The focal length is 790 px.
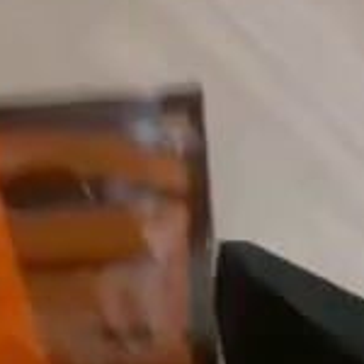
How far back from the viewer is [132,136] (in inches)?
5.37

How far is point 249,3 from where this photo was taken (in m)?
0.17

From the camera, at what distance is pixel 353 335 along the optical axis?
0.08 meters

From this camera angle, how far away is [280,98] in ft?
0.53

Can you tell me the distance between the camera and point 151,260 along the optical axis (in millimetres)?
124

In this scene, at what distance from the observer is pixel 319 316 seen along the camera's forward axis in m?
0.09

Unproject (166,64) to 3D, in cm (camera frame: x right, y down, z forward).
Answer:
(-0.4, -2.4, 16.4)

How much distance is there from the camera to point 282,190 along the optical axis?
0.15 meters

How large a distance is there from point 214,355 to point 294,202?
4.1 centimetres

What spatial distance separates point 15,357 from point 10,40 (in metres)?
0.08

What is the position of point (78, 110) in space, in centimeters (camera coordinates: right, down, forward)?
(-1.9, -1.3, 14.1)

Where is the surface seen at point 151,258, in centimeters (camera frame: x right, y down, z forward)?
(-0.5, 1.2, 12.5)

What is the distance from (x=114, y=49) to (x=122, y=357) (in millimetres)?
72

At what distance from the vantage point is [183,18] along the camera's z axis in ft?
0.55

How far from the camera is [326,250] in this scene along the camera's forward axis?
0.15m
